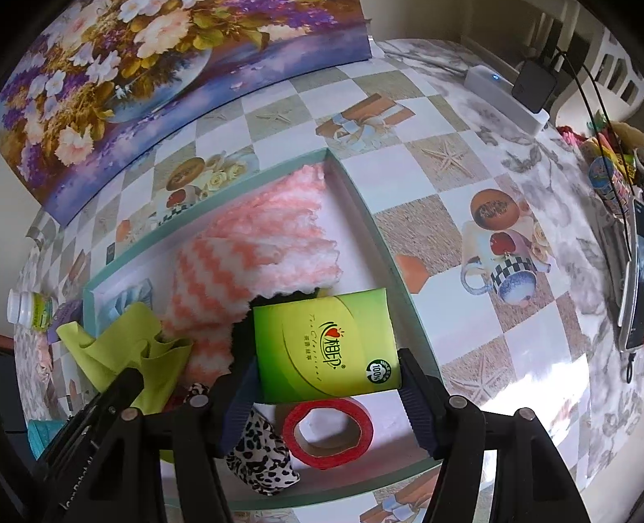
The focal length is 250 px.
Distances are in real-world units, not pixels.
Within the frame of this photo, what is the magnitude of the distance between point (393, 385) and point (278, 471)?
92mm

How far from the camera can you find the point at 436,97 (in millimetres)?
225

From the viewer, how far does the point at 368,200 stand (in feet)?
0.638

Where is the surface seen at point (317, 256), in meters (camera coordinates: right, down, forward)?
(-0.003, -0.003, 0.142)

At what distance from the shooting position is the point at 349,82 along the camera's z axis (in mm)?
246

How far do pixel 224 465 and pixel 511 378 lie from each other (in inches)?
9.21

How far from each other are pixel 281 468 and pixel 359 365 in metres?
0.088

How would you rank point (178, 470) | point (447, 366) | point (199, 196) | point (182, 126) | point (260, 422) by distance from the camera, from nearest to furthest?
point (178, 470) < point (260, 422) < point (447, 366) < point (199, 196) < point (182, 126)

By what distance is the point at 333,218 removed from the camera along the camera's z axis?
19.0cm

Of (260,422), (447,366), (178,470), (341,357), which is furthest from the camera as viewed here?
(447,366)

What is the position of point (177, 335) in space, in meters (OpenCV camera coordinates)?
(-0.088, 0.043, 0.130)

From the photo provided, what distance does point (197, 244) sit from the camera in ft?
0.471

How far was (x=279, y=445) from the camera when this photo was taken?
12.3cm

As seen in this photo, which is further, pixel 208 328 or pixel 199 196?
pixel 199 196

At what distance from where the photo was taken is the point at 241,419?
77 mm

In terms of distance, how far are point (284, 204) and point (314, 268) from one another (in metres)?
0.066

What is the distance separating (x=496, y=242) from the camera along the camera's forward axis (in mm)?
168

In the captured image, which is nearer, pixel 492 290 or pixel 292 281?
pixel 292 281

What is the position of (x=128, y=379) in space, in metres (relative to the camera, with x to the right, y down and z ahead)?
(-0.117, 0.067, 0.106)

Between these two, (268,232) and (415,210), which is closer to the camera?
(268,232)

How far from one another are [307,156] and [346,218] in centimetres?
5.6

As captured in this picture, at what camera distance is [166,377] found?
123mm

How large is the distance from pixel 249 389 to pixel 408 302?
0.322ft
